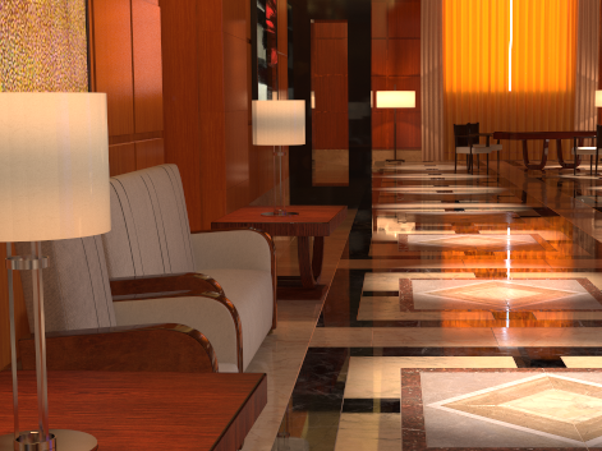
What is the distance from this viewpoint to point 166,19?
8.60 meters

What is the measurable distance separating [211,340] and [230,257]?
2.16m

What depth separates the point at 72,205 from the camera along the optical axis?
221 cm

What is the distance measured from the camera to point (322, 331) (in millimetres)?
6244

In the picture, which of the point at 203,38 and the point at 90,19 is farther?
the point at 203,38

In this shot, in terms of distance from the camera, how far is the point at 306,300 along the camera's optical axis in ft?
23.7

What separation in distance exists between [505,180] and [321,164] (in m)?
6.27

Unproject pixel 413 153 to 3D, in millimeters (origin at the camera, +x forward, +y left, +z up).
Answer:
(24951, -2490, 1581)

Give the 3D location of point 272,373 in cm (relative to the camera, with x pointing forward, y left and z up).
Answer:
(529, 13, -69)

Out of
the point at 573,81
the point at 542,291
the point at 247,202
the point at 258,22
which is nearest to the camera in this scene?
the point at 542,291

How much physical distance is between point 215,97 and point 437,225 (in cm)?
372

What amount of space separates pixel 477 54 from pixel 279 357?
19.8 meters

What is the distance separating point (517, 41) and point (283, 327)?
19.2m

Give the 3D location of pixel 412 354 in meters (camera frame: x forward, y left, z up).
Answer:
(5.63, -0.56, -0.65)

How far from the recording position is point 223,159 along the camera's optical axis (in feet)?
28.5

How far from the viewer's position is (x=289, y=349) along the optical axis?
581 centimetres

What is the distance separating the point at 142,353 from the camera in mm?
3323

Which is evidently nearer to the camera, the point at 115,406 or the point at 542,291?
the point at 115,406

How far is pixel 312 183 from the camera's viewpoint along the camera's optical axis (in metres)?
13.5

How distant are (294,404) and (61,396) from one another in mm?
2020

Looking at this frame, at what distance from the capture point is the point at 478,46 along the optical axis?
80.3 feet

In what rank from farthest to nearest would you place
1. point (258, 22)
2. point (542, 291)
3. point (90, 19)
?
point (258, 22)
point (542, 291)
point (90, 19)

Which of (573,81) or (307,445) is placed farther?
(573,81)
